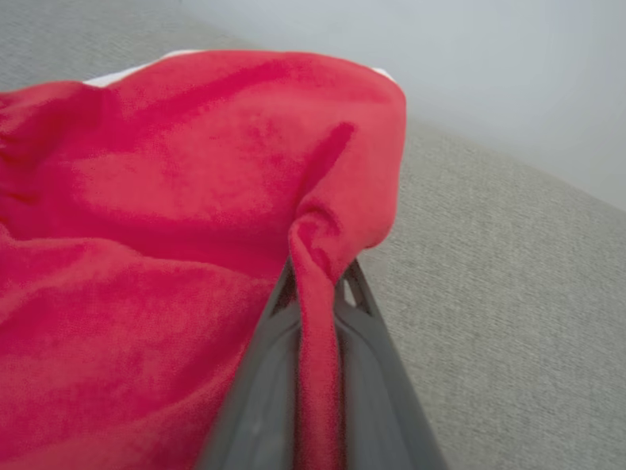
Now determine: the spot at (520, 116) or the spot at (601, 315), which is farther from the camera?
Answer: The spot at (520, 116) is farther.
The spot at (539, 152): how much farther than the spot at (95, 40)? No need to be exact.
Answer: Around 172 millimetres, I think.
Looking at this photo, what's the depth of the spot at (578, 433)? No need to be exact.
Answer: About 153 millimetres from the camera.
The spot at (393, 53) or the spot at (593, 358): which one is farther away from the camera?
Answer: The spot at (393, 53) sits farther back.
